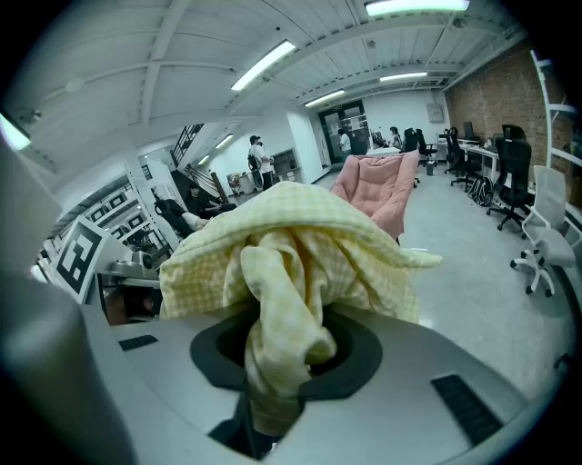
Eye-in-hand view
Which object lies further away from the lens, point <328, 122> or point <282, 242>?
Answer:
Point <328, 122>.
Which object lies further away from the lens, point <275, 242> or point <401, 139>?
Answer:
Point <401, 139>.
Which object lies further away from the lens, point <195, 115> or point <369, 202>?
Answer:
Point <195, 115>.
